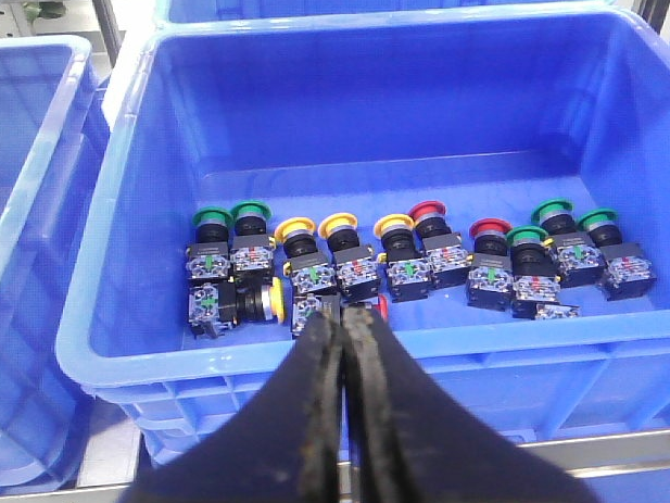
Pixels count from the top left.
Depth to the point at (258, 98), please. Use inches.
19.3 in
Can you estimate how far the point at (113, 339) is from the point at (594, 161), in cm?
45.8 cm
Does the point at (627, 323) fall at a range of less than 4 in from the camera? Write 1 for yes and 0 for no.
0
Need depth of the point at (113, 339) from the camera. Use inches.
11.7 in
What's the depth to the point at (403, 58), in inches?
18.5 in
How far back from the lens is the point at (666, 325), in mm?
264 mm
